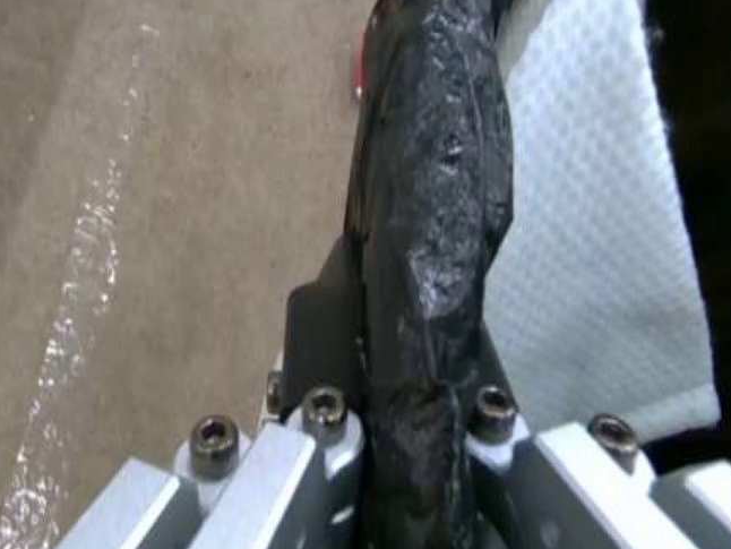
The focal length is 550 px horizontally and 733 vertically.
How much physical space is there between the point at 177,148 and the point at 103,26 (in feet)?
0.574

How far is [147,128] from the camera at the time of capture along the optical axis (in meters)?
0.645

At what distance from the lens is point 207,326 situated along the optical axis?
0.569 metres

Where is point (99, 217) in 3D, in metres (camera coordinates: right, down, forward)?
(-0.292, -0.046, 0.583)

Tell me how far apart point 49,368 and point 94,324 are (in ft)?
0.171

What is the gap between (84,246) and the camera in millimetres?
565

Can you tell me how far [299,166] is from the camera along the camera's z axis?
0.684 metres

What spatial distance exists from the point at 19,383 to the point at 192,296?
175 mm

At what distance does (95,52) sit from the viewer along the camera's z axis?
26.28 inches

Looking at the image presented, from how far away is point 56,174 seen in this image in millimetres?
588

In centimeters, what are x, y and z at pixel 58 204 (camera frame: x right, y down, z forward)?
(-33.5, -5.7, 57.6)

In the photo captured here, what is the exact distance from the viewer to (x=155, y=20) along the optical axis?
0.714 metres

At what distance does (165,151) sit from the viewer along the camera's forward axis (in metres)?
0.639

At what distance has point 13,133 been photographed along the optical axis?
594 mm

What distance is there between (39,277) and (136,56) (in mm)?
260

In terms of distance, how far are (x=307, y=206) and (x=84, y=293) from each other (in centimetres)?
25.9

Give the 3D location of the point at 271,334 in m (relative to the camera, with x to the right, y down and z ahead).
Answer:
(-0.102, 0.048, 0.588)
